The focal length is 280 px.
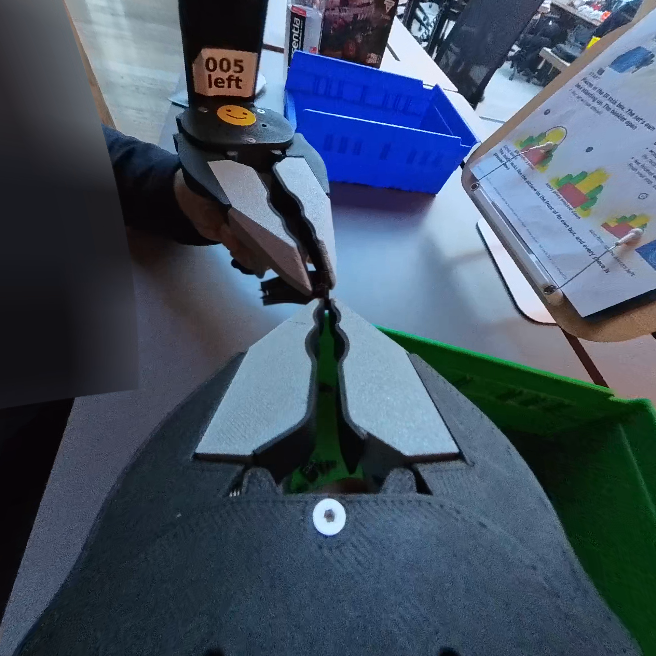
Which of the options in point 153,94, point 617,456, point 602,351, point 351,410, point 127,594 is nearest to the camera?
point 127,594

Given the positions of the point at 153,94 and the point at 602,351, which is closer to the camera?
the point at 602,351

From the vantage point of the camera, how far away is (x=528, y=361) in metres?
0.359

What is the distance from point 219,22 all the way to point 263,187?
0.293 ft

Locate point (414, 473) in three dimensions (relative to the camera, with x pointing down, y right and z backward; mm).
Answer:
(33, 19, -62)

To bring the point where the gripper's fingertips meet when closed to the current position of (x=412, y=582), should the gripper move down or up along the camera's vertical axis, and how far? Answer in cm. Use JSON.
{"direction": "down", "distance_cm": 5.3}

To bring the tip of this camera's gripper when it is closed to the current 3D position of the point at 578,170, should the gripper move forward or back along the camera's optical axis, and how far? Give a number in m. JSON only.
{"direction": "forward", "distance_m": 0.181}

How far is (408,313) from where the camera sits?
0.360 meters

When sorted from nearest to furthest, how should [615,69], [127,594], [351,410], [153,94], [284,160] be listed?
[127,594] < [351,410] < [284,160] < [615,69] < [153,94]

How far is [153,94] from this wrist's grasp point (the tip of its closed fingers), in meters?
2.825

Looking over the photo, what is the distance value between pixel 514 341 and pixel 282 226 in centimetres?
36.2

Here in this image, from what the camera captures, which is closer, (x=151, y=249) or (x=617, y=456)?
(x=617, y=456)

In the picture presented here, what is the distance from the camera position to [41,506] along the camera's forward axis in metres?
0.197

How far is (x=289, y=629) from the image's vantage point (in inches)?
1.50

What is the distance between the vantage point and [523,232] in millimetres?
360

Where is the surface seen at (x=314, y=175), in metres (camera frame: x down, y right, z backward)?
(-0.101, -0.009, -0.183)

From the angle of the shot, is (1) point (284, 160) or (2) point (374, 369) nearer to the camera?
(2) point (374, 369)

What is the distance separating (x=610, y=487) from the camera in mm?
233

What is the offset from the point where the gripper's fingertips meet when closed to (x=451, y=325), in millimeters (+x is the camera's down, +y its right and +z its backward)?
(10, 164, -212)

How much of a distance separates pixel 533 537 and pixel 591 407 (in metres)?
0.273

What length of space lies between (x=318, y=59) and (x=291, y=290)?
54.6 cm

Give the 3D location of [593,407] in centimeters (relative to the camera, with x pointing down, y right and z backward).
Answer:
(7.0, 23.3, -24.2)

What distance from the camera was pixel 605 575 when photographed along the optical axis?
0.220 meters

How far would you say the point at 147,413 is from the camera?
0.241 meters

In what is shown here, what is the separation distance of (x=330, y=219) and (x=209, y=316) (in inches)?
7.51

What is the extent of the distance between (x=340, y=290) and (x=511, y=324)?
249mm

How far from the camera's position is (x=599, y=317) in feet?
0.981
